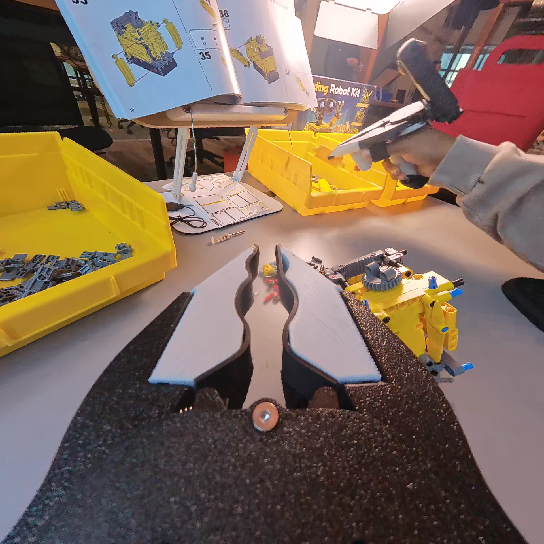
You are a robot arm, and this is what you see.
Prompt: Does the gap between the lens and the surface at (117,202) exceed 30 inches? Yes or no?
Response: No

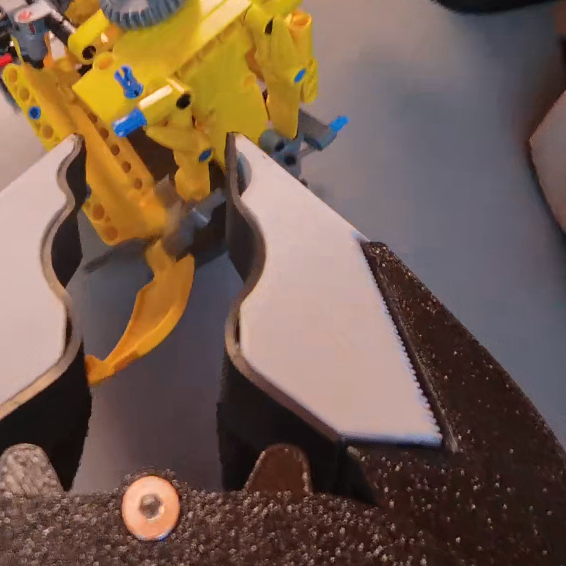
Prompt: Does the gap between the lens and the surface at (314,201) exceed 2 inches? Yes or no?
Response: Yes

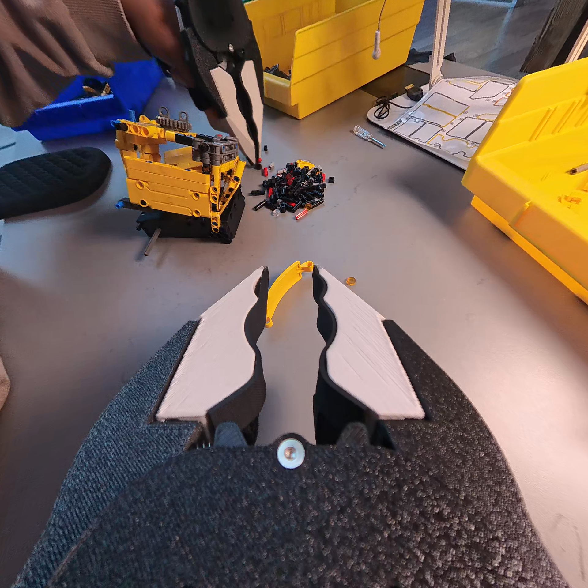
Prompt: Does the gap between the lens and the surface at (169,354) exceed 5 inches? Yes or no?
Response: No

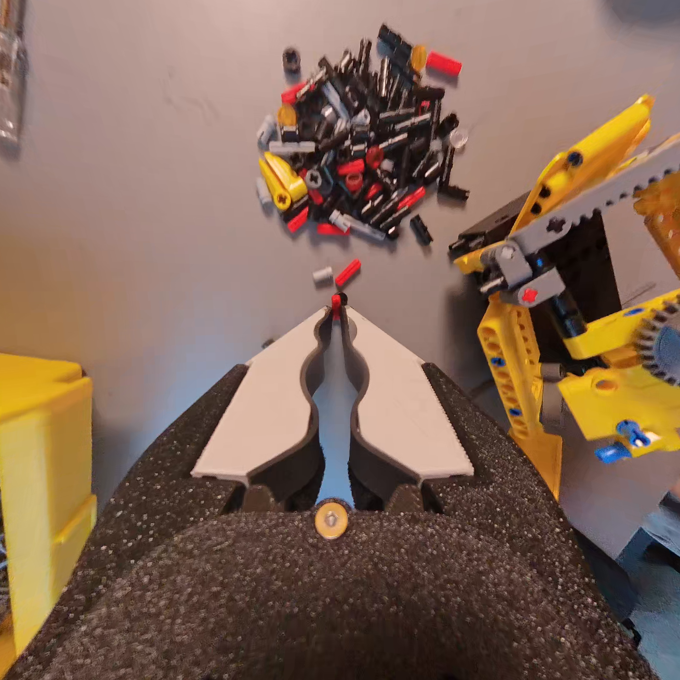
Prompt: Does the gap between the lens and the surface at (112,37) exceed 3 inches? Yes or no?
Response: Yes

